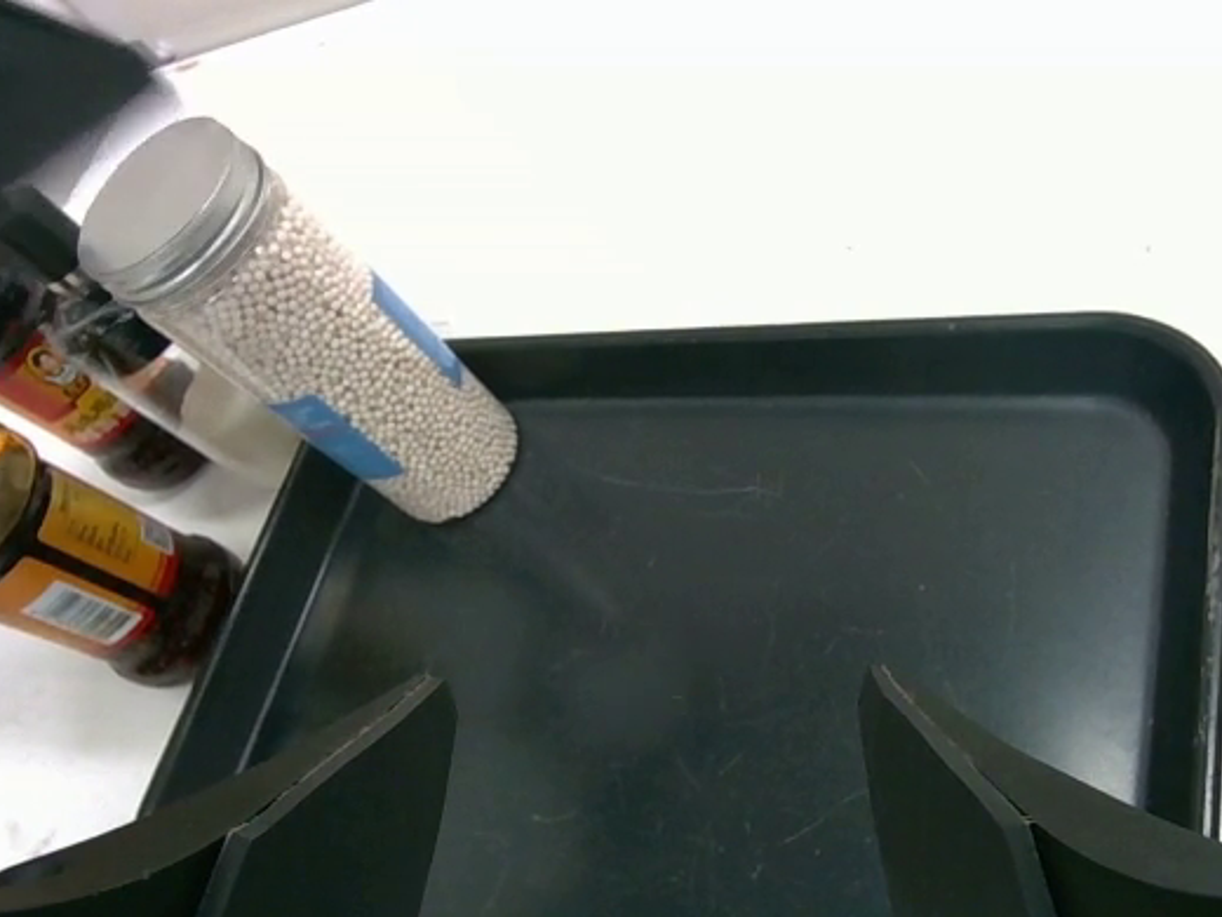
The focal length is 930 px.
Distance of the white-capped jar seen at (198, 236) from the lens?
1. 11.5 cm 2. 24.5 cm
2. 24.5 cm
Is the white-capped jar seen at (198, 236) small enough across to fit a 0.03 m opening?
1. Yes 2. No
2. No
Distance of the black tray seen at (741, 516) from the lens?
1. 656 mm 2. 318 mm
2. 318 mm
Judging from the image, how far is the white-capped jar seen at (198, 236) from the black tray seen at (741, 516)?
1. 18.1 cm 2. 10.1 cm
1. 18.1 cm
